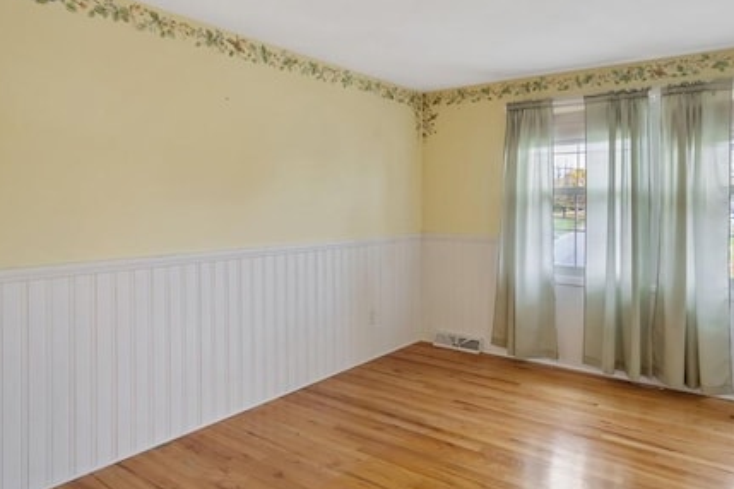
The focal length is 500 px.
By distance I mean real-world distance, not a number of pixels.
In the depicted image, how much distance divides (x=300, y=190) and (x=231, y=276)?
78 cm

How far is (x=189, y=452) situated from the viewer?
9.24 ft

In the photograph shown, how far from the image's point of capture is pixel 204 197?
3.01 m

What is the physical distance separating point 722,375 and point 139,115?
3.88 m

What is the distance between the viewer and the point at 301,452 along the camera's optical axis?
2746 mm

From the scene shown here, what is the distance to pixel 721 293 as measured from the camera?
306cm

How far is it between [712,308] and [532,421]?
1443 millimetres

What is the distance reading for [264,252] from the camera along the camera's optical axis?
3.36 metres

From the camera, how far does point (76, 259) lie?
8.29 ft

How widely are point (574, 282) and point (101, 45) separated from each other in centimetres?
344

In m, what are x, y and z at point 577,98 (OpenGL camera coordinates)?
(1.62, 1.13, -3.60)

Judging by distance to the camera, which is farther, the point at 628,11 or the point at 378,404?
the point at 378,404

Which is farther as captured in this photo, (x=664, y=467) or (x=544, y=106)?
(x=544, y=106)

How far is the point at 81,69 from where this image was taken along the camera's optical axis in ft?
8.15

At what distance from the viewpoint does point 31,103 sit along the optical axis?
2354 mm

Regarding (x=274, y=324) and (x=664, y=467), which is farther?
(x=274, y=324)

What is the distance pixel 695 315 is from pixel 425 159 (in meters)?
2.57

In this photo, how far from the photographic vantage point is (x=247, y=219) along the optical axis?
326 cm

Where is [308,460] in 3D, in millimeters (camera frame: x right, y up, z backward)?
(-280, -1096, -2652)

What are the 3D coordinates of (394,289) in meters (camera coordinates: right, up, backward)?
(0.26, -0.39, -4.44)

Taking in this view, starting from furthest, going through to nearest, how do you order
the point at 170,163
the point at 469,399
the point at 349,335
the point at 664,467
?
1. the point at 349,335
2. the point at 469,399
3. the point at 170,163
4. the point at 664,467

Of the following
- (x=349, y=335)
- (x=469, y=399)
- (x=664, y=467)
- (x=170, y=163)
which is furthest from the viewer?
(x=349, y=335)

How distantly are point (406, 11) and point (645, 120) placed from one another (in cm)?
194
